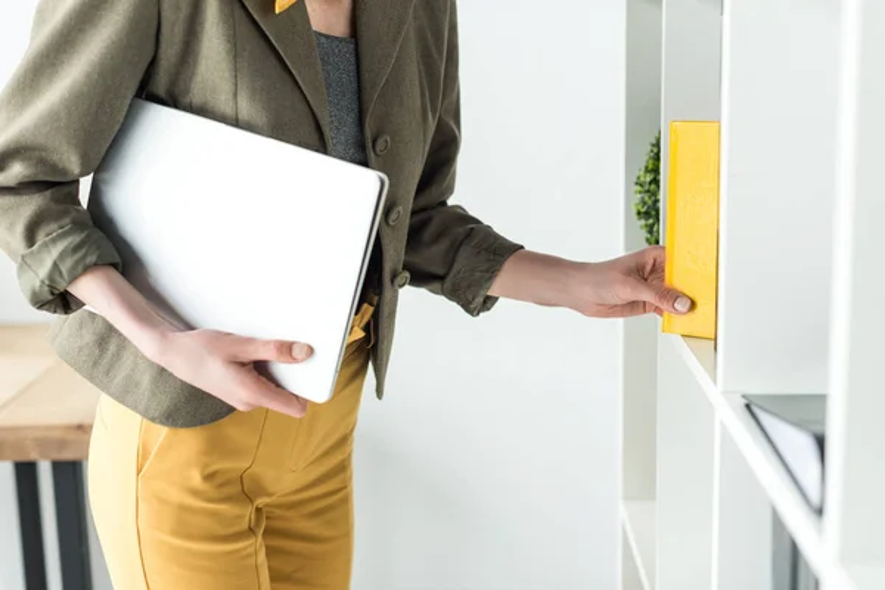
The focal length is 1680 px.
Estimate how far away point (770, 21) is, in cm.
157.3
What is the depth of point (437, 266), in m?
2.024
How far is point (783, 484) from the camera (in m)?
1.397
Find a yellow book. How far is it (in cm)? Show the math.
Pixel: (693, 224)
Endpoints: (692, 335), (693, 121)
Size in pixels = √((693 − 692)² + (335 − 121)²) = 214 px
Real size ≈ 22.9 cm
Depth = focal length × real size ÷ size in pixels = 1680 × 22.9 ÷ 214 = 179.8 cm
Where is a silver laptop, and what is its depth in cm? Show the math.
Pixel: (239, 233)
Endpoints: (112, 148), (354, 310)
Size in pixels = √((354 − 112)² + (310 − 148)²) = 291 px
Real size ≈ 28.6 cm
Depth = focal length × real size ÷ size in pixels = 1680 × 28.6 ÷ 291 = 165.1 cm
